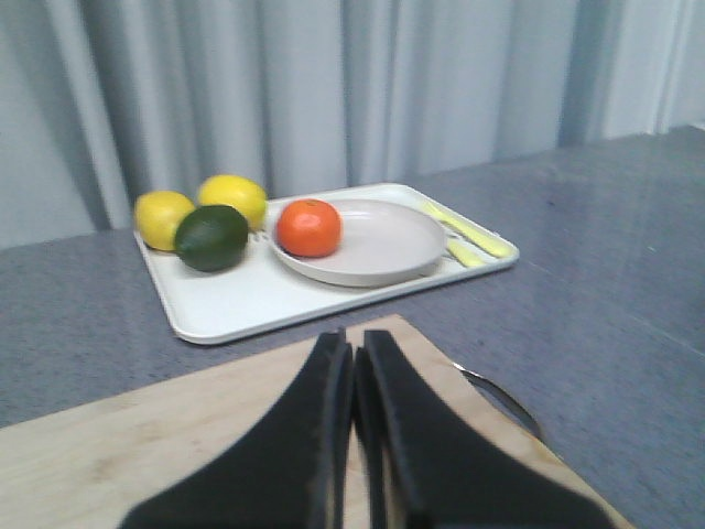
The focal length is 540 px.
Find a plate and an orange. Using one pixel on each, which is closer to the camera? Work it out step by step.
Plate: at (392, 245), depth ~ 63.0 cm
Orange: at (310, 225), depth ~ 55.9 cm
Comparison: 55.9 < 63.0
Answer: orange
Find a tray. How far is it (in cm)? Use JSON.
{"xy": [258, 297], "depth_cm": 51.9}
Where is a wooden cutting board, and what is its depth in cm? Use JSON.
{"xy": [77, 465], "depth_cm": 32.0}
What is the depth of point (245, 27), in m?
0.66
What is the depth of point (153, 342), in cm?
45.6
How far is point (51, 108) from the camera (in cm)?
58.4
